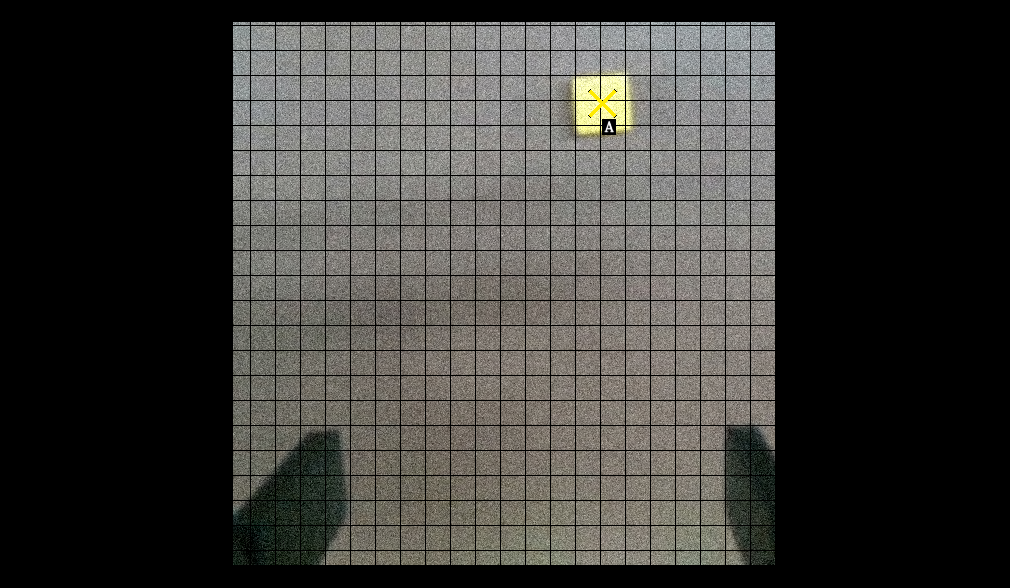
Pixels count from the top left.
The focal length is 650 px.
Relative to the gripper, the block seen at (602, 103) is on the right.
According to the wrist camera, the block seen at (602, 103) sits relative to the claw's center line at 9.9 centimeters up.
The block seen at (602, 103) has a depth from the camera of 58.2 centimeters.
